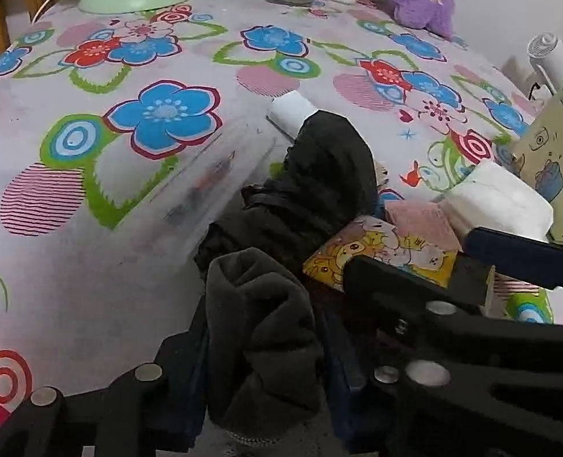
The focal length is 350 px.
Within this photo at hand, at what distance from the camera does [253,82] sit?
0.271m

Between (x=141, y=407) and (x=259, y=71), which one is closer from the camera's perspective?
(x=141, y=407)

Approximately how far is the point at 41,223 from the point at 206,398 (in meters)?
0.139

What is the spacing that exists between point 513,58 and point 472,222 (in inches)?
33.50

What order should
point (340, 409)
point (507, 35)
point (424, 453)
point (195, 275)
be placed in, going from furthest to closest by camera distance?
point (507, 35)
point (195, 275)
point (340, 409)
point (424, 453)

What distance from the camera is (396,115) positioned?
277 millimetres

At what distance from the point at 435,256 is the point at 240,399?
0.103 m

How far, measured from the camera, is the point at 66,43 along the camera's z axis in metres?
0.289

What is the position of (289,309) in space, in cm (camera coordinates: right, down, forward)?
(0.2, 2.2, 9.6)

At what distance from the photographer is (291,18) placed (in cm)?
39.9

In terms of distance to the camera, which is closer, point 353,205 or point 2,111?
point 353,205

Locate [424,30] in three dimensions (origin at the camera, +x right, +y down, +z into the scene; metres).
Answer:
(0.247, -0.331, 0.494)

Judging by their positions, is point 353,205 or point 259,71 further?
point 259,71

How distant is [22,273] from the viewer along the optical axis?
0.138 m

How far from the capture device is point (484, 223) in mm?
179

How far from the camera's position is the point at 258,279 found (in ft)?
0.326

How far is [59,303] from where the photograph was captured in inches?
5.30

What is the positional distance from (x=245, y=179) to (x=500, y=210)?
0.149 m

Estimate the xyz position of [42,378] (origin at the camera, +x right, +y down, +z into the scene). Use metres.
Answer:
(-0.098, 0.064, 0.112)

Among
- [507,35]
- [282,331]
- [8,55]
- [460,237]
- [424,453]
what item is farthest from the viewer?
[507,35]

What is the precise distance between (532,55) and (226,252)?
83.8 centimetres

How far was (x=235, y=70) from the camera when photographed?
0.280 metres

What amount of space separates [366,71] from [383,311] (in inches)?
11.49
